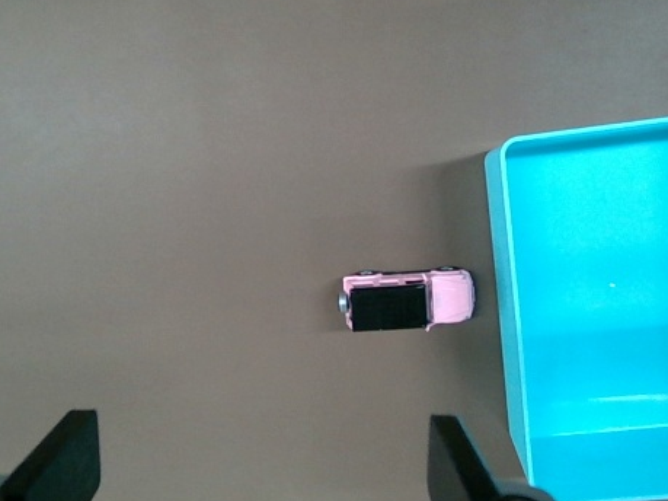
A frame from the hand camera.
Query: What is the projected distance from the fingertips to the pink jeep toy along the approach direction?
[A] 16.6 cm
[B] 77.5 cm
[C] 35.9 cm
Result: [C]
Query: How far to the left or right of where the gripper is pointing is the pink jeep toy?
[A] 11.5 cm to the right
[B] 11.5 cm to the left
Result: [A]
